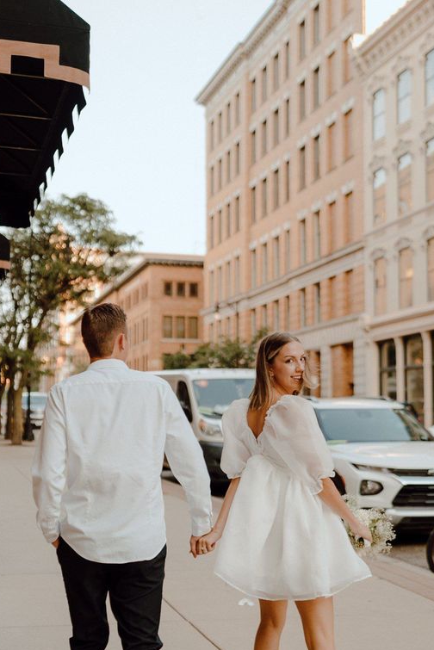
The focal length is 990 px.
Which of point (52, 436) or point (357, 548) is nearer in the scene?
point (52, 436)

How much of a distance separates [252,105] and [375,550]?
56.4 meters

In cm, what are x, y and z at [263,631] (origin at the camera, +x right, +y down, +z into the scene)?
(20, 132, 419)

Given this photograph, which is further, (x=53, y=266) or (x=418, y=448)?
(x=53, y=266)

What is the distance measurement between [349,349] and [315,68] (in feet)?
47.3

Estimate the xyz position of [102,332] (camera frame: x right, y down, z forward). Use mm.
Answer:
(-448, 31, 3853)

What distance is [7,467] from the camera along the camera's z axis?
67.7 feet

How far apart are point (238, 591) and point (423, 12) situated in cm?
3572

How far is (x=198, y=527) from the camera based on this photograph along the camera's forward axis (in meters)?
3.88

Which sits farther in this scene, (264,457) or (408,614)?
(408,614)

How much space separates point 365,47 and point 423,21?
4385mm

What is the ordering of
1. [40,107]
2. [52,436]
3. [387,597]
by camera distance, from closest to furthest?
[52,436]
[40,107]
[387,597]

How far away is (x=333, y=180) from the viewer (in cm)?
4759

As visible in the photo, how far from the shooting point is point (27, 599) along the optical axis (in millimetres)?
7255

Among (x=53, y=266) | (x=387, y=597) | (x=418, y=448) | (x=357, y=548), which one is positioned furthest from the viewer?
(x=53, y=266)

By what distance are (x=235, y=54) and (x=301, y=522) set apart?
192 feet

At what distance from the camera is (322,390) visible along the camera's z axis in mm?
48605

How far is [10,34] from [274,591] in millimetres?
3145

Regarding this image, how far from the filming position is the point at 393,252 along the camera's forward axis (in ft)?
135

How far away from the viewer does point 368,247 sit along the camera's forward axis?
143 ft

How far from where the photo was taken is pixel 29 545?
32.9ft

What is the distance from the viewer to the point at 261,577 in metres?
3.98

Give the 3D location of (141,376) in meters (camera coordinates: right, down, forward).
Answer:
(-0.29, 0.20, 3.75)
